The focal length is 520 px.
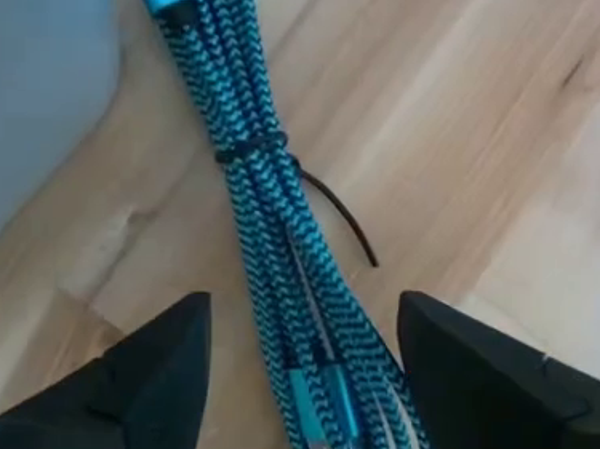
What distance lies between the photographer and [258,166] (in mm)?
113

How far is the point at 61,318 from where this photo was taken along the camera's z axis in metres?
0.116

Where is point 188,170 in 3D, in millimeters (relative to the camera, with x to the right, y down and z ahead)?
(-27, -13, 122)

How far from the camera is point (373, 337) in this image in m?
0.117

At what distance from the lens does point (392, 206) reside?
131 millimetres

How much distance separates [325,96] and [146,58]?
1.73 inches

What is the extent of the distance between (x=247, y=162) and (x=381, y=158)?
0.119 feet

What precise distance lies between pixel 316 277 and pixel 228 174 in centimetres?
3.0

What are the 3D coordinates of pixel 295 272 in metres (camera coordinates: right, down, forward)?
(-0.001, 0.011, 0.116)

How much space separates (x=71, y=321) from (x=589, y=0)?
155 mm

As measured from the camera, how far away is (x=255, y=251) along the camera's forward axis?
0.116m

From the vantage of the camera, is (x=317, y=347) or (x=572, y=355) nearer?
(x=317, y=347)

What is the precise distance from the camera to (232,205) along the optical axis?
12.4cm

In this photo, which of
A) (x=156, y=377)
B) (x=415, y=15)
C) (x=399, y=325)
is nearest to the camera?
(x=156, y=377)

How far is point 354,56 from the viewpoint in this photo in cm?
13.0

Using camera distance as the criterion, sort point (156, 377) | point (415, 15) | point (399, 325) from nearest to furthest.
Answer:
point (156, 377) < point (399, 325) < point (415, 15)

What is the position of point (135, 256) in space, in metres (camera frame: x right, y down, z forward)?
(-0.039, 0.008, 0.119)

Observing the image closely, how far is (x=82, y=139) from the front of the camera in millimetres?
116

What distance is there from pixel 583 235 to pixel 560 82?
0.041 m

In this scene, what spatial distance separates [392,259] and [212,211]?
0.046 metres

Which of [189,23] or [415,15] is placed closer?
[189,23]

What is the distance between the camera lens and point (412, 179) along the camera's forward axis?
0.434ft
